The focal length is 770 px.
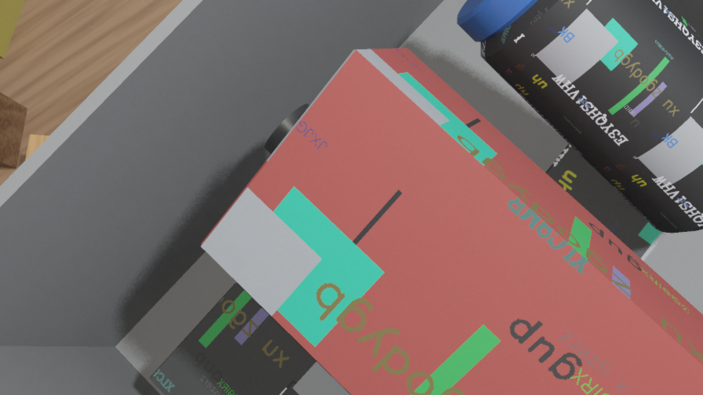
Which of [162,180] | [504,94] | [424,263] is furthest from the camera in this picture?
[504,94]

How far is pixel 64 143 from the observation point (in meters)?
0.279

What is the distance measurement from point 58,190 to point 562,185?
0.244 meters

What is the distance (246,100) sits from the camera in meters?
0.375

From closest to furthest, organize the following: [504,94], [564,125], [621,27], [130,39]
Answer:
[621,27], [564,125], [504,94], [130,39]

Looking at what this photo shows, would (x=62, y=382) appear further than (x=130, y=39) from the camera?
No

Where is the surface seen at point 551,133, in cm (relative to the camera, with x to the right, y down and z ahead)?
(12.5, -4.0, 47.9)

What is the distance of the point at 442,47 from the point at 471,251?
0.885 ft

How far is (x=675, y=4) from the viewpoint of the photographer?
1.532 ft

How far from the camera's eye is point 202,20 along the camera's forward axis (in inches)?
11.54

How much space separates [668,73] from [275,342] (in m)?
0.228

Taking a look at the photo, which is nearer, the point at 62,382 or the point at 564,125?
the point at 564,125

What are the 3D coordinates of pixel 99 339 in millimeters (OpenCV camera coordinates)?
(-148, 84, 452)

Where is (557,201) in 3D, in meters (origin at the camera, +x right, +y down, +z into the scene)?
(0.075, 0.002, 0.280)

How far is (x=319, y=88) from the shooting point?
44.1 centimetres

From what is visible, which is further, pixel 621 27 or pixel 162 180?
pixel 162 180

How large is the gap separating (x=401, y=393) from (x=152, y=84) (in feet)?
0.492

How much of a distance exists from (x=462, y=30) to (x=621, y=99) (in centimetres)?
20.0

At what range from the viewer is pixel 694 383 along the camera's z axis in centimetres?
23.9

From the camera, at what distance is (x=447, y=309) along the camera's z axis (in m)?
0.262

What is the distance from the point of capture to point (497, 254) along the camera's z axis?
25.2cm

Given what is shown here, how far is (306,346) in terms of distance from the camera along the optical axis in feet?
0.927

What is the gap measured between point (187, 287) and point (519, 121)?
0.766 feet
